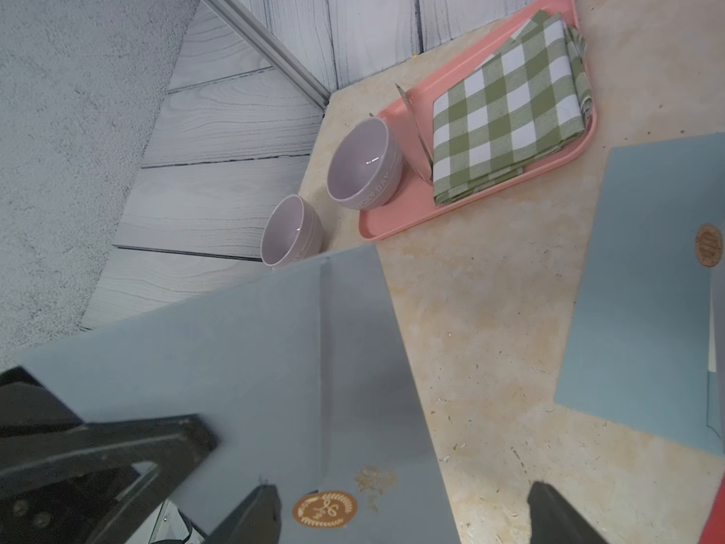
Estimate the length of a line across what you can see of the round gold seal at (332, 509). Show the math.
Real span ≈ 2.8 cm
Edge pixels: (292, 509), (357, 509)
Span in pixels = 357 - 292 = 65 px
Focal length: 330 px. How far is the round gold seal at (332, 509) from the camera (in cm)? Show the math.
Depth = focal length * real span / span in pixels = 330 * 2.8 / 65 = 14.2 cm
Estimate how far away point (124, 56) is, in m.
0.51
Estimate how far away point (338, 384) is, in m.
0.11
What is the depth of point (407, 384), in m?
0.11
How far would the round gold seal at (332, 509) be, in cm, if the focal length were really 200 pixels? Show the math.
Depth = focal length * real span / span in pixels = 200 * 2.8 / 65 = 8.6 cm
